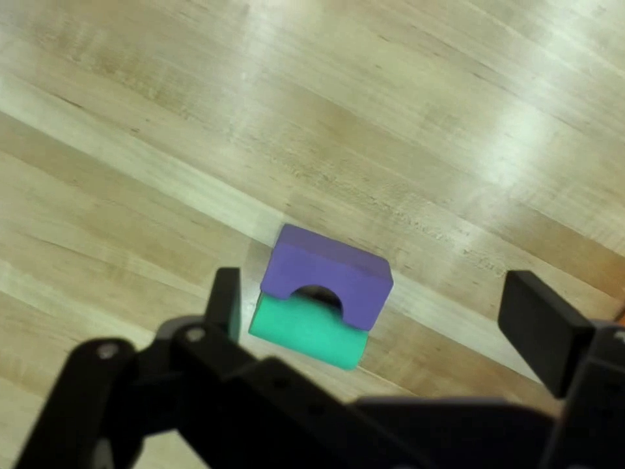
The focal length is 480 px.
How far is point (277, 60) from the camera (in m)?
0.291
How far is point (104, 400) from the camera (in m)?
0.090
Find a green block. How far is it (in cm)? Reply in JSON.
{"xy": [300, 323], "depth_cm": 30.5}
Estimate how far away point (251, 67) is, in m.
0.294
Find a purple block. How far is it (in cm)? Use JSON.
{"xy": [312, 259], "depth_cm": 29.2}
